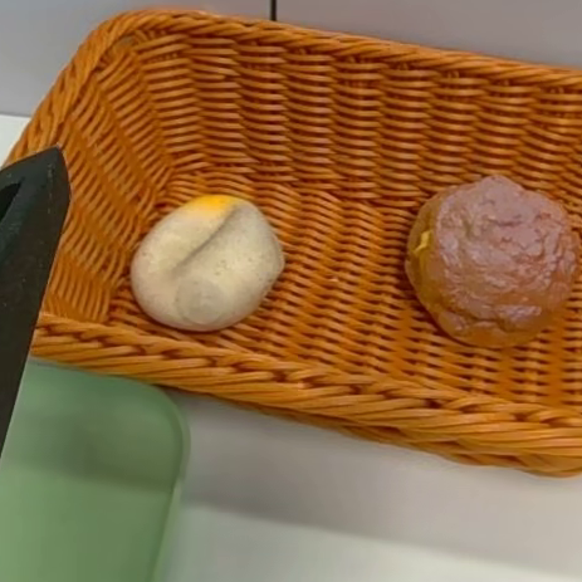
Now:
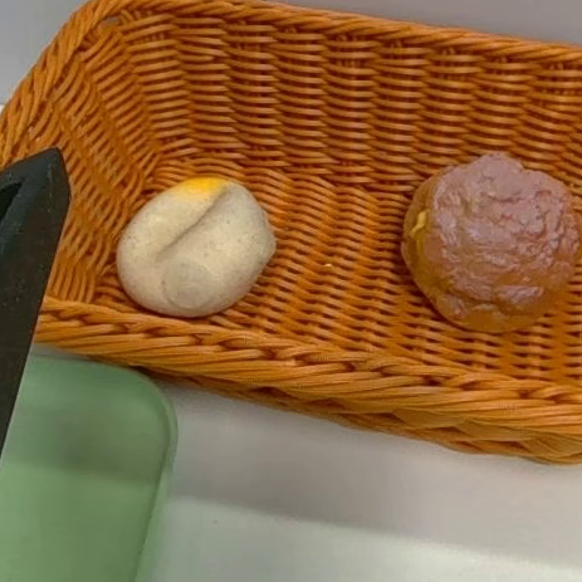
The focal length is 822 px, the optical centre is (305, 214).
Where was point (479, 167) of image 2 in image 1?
[481, 190]
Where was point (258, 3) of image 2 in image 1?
[269, 24]
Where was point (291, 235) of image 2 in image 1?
[298, 250]
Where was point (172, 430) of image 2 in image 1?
[185, 440]
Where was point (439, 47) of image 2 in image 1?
[444, 70]
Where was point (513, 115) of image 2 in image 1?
[515, 135]
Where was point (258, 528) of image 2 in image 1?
[266, 535]
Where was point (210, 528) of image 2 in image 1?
[220, 535]
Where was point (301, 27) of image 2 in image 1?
[310, 48]
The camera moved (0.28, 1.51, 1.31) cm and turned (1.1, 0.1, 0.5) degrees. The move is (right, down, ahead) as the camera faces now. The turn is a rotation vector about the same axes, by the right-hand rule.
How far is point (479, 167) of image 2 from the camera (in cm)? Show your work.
Same point in image 1: (481, 190)
Lens distortion: small
Corrected for the turn = (481, 190) rotated by (-1.1, -0.1, -0.5) degrees = (479, 204)
Parallax in y = 204 − 167 = 37 px
Pixels from centre = 204 − 214 = -10 px
Depth = (focal length × move down − pixels from centre × move ahead) / parallax = (822 × 1.51 − (-10) × 1.31) / 37 = (1241.22 − (-13.1)) / 37 = 1254.32 / 37 = 33.9 cm
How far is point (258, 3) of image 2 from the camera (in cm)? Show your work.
Same point in image 1: (269, 24)
Lens distortion: small
Corrected for the turn = (269, 24) rotated by (-1.1, -0.1, -0.5) degrees = (266, 41)
Parallax in y = 41 − 3 = 38 px
Pixels from centre = 41 − 214 = -173 px
Depth = (focal length × move down − pixels from centre × move ahead) / parallax = (822 × 1.51 − (-173) × 1.31) / 38 = (1241.22 − (-226.63)) / 38 = 1467.85 / 38 = 38.6 cm
